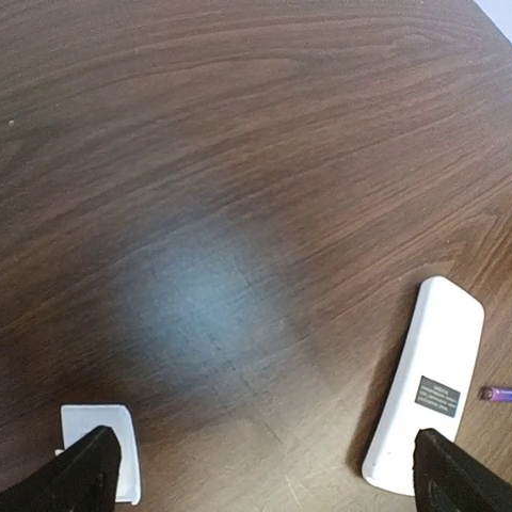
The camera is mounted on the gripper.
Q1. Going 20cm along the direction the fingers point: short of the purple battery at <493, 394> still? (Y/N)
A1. N.

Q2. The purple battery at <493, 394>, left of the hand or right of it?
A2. Right.

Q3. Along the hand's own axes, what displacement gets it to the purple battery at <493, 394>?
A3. Right 16.3cm, down 8.2cm, forward 9.2cm.

